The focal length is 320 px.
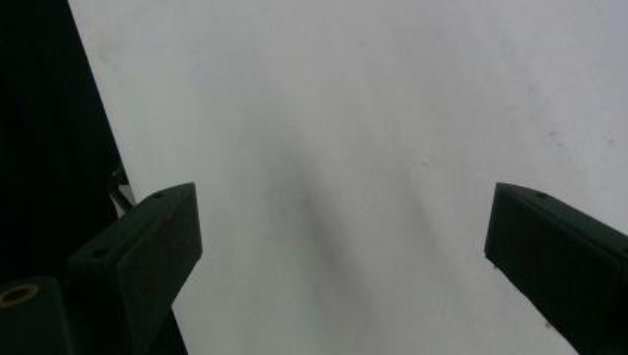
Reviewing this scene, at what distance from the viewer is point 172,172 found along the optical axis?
0.17 metres

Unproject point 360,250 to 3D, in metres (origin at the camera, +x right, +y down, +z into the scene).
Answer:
(0.022, 0.035, 0.153)

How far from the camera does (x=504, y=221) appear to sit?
9.0cm

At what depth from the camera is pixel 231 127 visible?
16.4cm

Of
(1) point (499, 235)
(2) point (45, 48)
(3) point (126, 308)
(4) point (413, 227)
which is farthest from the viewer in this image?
(2) point (45, 48)

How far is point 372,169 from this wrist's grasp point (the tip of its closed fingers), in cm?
4.8

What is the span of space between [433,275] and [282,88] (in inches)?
4.57

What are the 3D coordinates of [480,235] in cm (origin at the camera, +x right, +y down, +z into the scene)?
(7.7, 2.7, 14.7)

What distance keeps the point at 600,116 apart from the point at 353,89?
0.11m

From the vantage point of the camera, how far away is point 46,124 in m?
0.29

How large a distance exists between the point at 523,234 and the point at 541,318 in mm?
91

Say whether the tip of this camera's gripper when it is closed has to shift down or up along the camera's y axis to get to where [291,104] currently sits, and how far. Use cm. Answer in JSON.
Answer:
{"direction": "up", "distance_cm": 4.3}

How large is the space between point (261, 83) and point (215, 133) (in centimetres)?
3.5

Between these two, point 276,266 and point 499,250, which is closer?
point 499,250

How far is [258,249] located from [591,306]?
4.98 inches

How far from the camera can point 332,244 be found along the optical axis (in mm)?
155

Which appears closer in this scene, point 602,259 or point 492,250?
point 602,259

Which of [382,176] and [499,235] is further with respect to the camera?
[382,176]

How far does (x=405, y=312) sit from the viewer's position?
14.9 cm

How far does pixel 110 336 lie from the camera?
61mm

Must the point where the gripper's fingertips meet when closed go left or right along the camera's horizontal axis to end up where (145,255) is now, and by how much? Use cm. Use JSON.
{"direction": "left", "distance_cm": 4.4}

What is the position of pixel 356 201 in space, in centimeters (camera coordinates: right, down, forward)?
(2.1, 1.2, 15.5)

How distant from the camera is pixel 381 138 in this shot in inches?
6.10

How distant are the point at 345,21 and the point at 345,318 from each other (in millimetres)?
145

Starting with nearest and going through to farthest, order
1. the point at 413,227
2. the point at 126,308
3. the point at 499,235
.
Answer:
the point at 126,308 < the point at 499,235 < the point at 413,227

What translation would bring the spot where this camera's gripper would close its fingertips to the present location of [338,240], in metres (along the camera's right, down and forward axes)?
(0.003, 0.024, 0.042)

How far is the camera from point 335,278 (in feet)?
0.51
